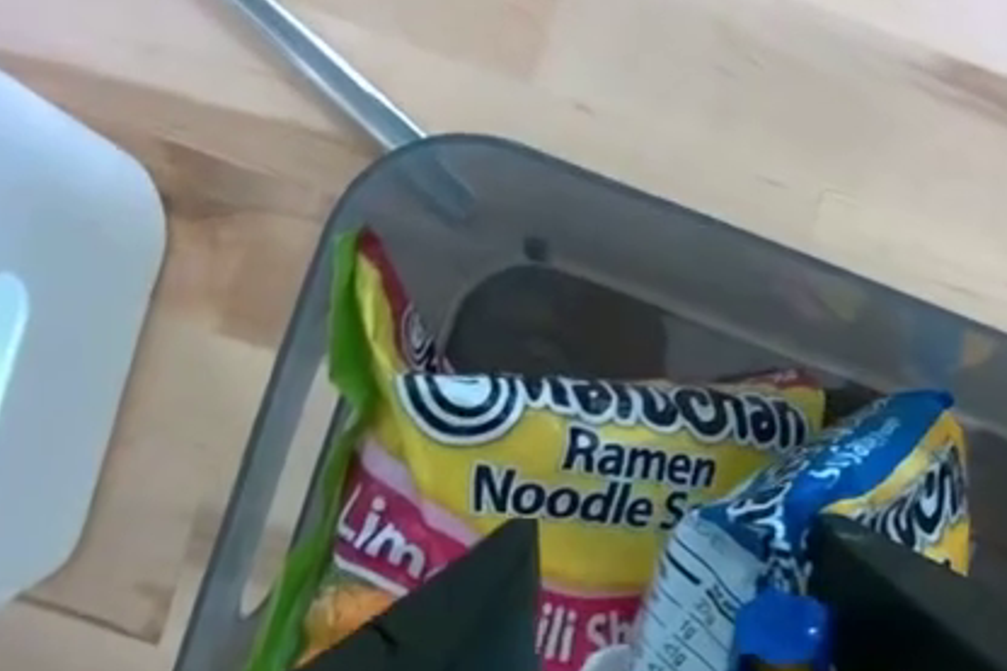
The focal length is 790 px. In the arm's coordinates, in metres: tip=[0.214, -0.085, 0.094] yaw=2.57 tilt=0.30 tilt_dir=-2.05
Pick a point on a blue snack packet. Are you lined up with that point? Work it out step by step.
Blue snack packet: pixel (800, 628)
Spot straight below the gripper: (688, 545)
Error right in the image ~ 0.014 m
Error up in the image ~ -0.007 m
Image right, in the arm's axes = (cos(yaw), sin(yaw)) = (cos(2.57), sin(2.57)) = (-0.841, 0.541)
Image up, in the arm's axes = (-sin(yaw), cos(yaw)) = (-0.541, -0.841)
Move = error right * image right + error up * image up = 0.014 * (-0.841, 0.541) + (-0.007) * (-0.541, -0.841) = (-0.008, 0.013) m
Goal = tip + move = (0.214, -0.085) + (-0.008, 0.013) = (0.206, -0.072) m
Distance to move = sqrt((-0.008)**2 + 0.013**2) = 0.015 m
Lined up (within 0.02 m)? 0.015 < 0.02, so yes
